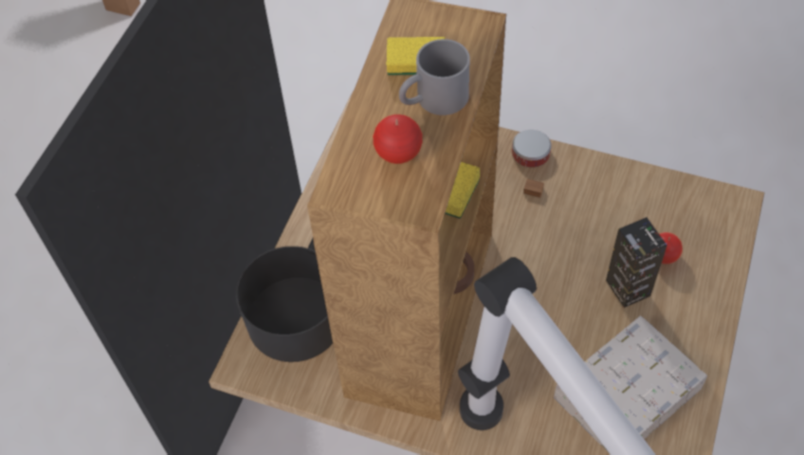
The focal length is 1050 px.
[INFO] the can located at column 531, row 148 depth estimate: 228 centimetres
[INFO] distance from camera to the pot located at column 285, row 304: 211 centimetres
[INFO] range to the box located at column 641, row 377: 194 centimetres
